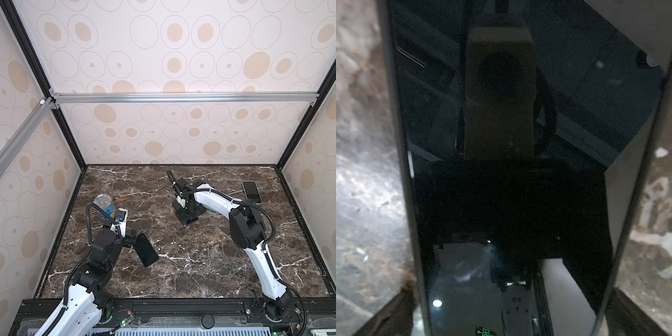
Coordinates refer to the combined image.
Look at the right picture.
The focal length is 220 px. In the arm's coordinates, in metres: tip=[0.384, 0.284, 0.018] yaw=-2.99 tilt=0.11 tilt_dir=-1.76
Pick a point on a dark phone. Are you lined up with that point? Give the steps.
Dark phone: pixel (501, 185)
Spot straight below the gripper: (506, 299)
Error right in the picture ≈ -0.001 m
Error up in the picture ≈ 0.051 m
Picture right, in the arm's axes = (cos(yaw), sin(yaw)) = (cos(-2.99), sin(-2.99)) = (-0.989, -0.151)
Picture up, in the arm's axes = (-sin(yaw), cos(yaw)) = (0.151, -0.989)
Move = error right × picture right + error up × picture up = -0.001 × (-0.989, -0.151) + 0.051 × (0.151, -0.989) = (0.009, -0.050) m
Goal = tip + move = (0.384, 0.284) + (0.009, -0.050) = (0.393, 0.234) m
Length of the move = √(0.009² + (-0.050)²) = 0.051 m
Lined up (within 0.02 m)? 0.051 ≥ 0.02, so no
